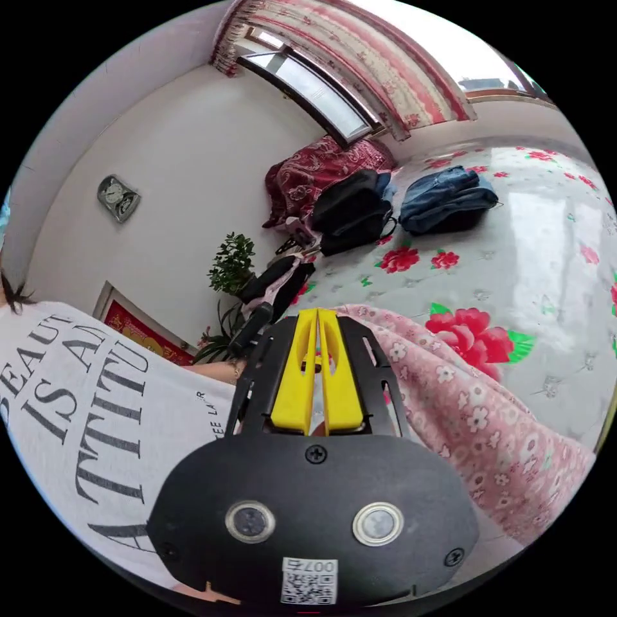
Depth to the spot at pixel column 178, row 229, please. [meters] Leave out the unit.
0.984
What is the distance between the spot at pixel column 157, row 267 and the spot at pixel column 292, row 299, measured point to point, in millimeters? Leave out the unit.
1071
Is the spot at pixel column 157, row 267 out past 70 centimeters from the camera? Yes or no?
yes
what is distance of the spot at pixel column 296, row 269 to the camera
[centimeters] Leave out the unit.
77.2
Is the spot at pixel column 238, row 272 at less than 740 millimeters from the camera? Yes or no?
no
